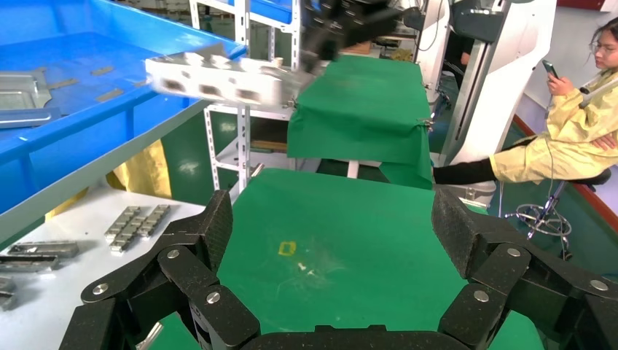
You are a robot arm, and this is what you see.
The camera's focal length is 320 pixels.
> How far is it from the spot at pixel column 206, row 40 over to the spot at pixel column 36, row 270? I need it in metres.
about 0.495 meters
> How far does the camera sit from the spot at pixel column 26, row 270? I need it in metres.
about 0.546 meters
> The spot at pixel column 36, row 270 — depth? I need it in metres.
about 0.548 meters
